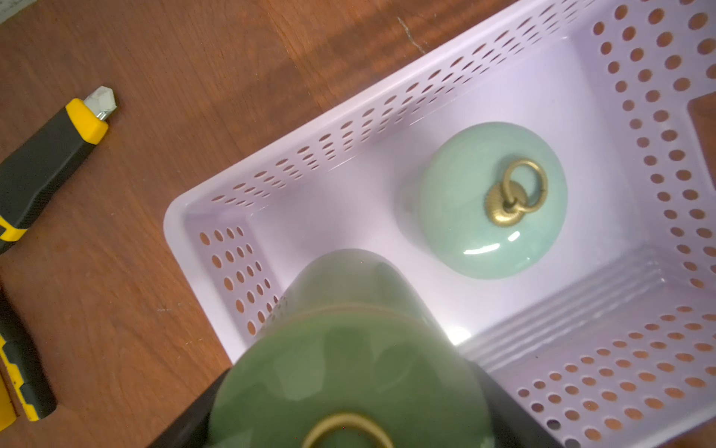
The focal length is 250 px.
* **pixel x=608, y=251-pixel x=272, y=147 closer to camera:** pixel x=272, y=147
* **more distant: pixel x=498, y=422 or pixel x=160, y=160:** pixel x=160, y=160
* **Distance (pixel x=608, y=251, pixel x=498, y=422):** 25.3 cm
* **estimated 3D distance, pixel x=115, y=280 to pixel x=209, y=130:** 15.5 cm
* **pixel x=307, y=115 to pixel x=160, y=160 straight line:** 13.5 cm
* **lens-to-pixel x=307, y=115 distance:** 21.8 cm
